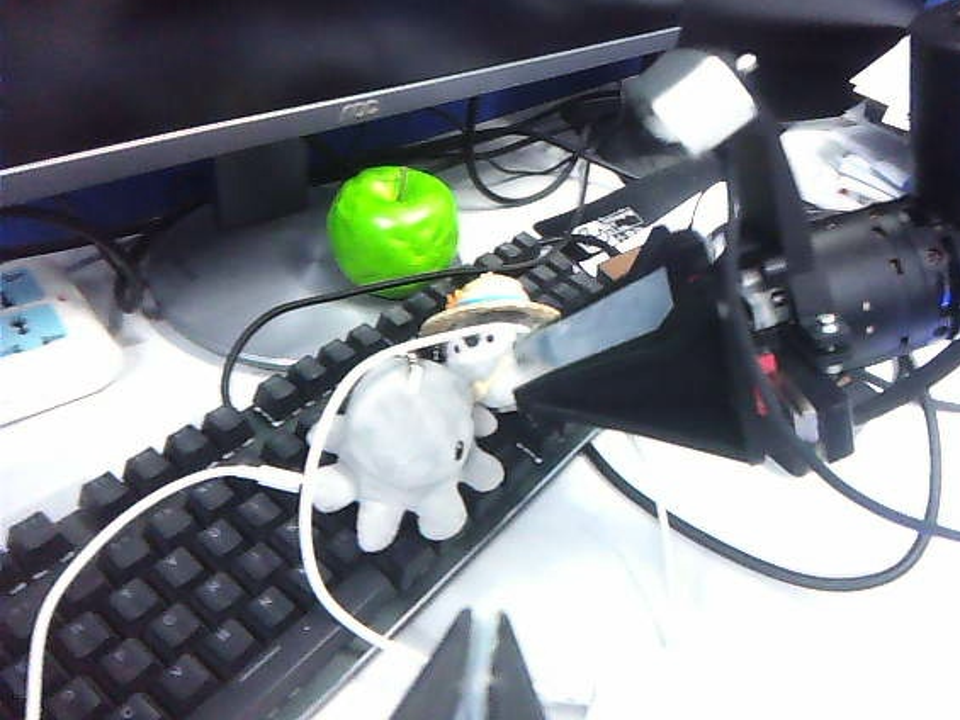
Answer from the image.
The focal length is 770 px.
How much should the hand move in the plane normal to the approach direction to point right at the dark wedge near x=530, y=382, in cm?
left by 0.3 centimetres, down by 8.1 centimetres
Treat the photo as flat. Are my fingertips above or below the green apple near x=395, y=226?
below
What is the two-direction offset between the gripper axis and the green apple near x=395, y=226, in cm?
left by 9.1 centimetres, down by 9.7 centimetres
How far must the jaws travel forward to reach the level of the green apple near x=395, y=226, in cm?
36.1 centimetres
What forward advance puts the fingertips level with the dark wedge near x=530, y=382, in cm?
17.2 centimetres
